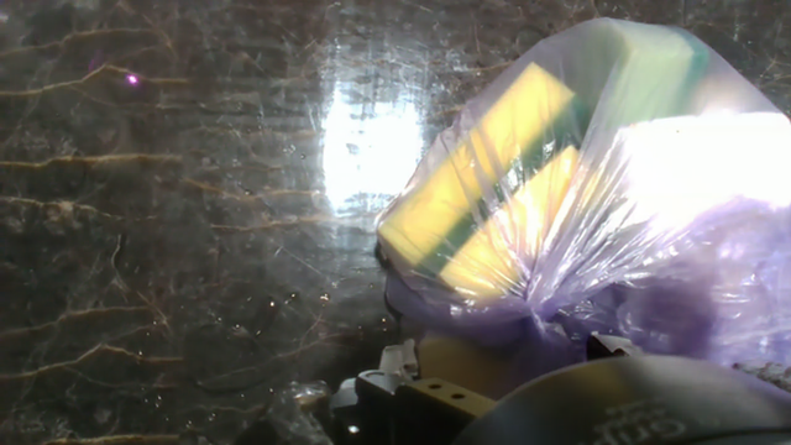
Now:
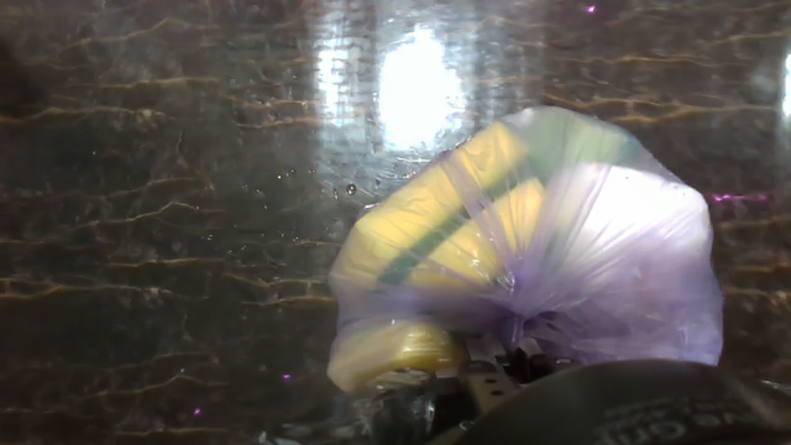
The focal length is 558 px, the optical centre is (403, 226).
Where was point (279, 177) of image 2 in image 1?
[273, 305]
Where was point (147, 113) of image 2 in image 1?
[67, 206]
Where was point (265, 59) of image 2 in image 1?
[256, 130]
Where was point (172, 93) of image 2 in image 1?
[108, 176]
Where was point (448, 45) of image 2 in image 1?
hidden
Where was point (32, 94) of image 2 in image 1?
out of view
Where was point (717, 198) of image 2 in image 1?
out of view
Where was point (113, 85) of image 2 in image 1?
[13, 163]
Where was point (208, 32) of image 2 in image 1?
[169, 88]
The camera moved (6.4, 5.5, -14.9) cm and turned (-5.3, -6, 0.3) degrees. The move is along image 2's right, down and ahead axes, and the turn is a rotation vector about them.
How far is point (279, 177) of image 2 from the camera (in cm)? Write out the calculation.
Match in image 1: (273, 305)
Lens distortion: small
With the camera's turn undone = (273, 305) rotated by (5.3, 6, -0.3) degrees = (335, 252)
Shift in y = 252 − 177 = 75 px
Pixels from centre = 252 − 226 = 26 px
Depth = (focal length × move down − pixels from centre × move ahead) ÷ shift = (558 × 5.5 − 26 × (-14.9)) ÷ 75 = (3069 − (-387.4)) ÷ 75 = 3456.4 ÷ 75 = 46.1 cm
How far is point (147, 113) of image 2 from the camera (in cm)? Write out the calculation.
Match in image 1: (67, 206)
Lens distortion: small
With the camera's turn undone = (67, 206) rotated by (5.3, 6, -0.3) degrees = (140, 158)
Shift in y = 158 − 113 = 45 px
Pixels from centre = 158 − 226 = -68 px
Depth = (focal length × move down − pixels from centre × move ahead) ÷ shift = (558 × 5.5 − (-68) × (-14.9)) ÷ 45 = (3069 − 1013.2) ÷ 45 = 2055.8 ÷ 45 = 45.7 cm
